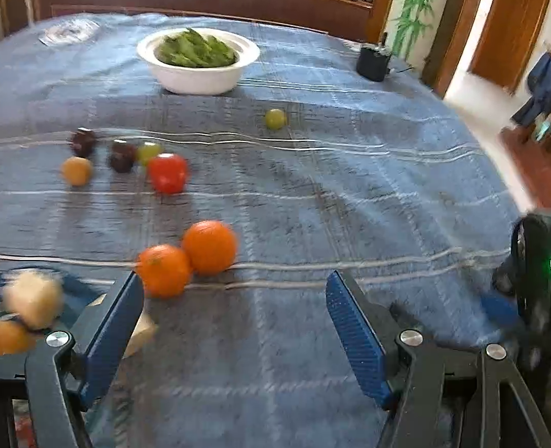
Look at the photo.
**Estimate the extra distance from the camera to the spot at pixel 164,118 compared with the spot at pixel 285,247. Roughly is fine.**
72 mm

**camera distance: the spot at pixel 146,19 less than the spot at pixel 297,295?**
No

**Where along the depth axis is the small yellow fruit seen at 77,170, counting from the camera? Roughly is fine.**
241 mm

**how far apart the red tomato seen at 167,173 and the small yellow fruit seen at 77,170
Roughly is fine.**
87 mm

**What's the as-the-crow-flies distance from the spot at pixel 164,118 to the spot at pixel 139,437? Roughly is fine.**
316 mm

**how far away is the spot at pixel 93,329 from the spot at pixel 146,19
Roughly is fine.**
668 mm

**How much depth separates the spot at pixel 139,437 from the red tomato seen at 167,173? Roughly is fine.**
108 mm

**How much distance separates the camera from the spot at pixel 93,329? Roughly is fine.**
74 mm

